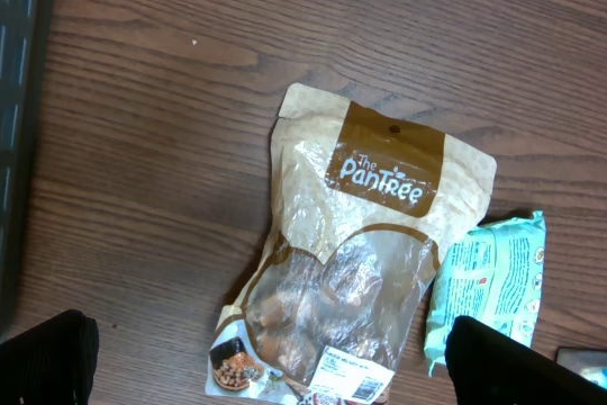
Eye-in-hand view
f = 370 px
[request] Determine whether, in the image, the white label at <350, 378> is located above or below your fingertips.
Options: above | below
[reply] below
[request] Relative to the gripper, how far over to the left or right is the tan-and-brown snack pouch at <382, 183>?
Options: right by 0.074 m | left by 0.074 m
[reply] right by 0.074 m
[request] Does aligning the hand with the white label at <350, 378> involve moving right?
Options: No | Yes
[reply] Yes
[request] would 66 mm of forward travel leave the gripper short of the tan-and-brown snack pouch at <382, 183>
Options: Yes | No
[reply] Yes
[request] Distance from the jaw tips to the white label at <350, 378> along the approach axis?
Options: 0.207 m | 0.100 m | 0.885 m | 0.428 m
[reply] 0.100 m
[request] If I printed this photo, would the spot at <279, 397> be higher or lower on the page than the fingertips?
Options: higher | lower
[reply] lower
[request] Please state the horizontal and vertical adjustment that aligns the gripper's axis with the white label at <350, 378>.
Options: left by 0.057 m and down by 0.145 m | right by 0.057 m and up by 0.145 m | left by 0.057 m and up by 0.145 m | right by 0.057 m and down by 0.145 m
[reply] right by 0.057 m and down by 0.145 m
